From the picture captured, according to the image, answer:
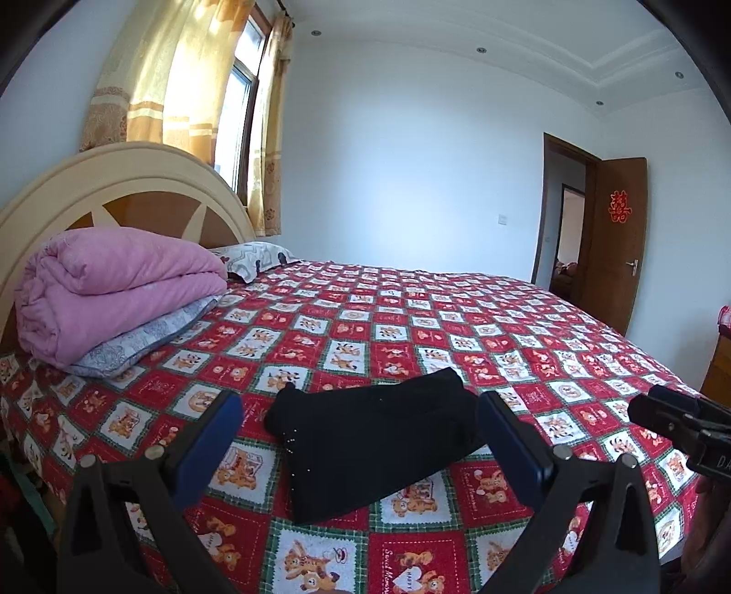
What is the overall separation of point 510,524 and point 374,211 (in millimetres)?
2345

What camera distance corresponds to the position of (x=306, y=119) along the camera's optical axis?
200.5 centimetres

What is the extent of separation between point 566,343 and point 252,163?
6.277ft

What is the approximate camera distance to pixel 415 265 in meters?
2.42

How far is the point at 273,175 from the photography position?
166.2cm

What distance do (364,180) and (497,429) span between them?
7.881ft

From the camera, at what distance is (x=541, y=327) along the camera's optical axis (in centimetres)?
75.3

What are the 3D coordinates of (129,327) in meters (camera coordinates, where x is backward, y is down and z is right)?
(-0.383, 0.027, -0.412)

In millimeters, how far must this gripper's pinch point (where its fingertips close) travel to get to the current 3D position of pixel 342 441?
180

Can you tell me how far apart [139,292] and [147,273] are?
4.2cm

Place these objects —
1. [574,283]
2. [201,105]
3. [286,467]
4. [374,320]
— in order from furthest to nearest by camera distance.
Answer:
1. [574,283]
2. [201,105]
3. [374,320]
4. [286,467]

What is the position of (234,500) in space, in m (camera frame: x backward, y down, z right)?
(-0.219, 0.193, -0.126)

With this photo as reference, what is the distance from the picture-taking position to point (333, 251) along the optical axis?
7.898 ft

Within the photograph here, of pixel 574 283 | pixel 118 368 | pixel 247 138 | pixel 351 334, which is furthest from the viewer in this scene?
pixel 574 283

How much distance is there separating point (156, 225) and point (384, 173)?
6.145ft

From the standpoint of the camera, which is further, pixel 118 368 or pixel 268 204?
pixel 268 204

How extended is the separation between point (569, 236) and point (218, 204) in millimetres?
4787

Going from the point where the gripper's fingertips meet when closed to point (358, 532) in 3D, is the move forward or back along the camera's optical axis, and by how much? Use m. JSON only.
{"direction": "forward", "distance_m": 0.074}

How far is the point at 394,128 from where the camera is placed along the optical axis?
2.01 meters

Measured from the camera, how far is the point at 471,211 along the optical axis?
87.68 inches

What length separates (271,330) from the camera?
0.62 meters

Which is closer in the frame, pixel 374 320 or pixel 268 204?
pixel 374 320

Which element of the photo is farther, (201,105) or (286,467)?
(201,105)

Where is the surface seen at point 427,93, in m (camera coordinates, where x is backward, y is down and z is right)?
(-1.869, -1.942, 0.629)

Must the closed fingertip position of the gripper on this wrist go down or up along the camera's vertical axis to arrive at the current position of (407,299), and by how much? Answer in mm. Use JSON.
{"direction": "up", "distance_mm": 81}

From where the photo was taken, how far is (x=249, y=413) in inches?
13.55

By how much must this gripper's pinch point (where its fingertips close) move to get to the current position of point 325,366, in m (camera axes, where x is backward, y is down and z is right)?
(-0.358, 0.061, -0.054)
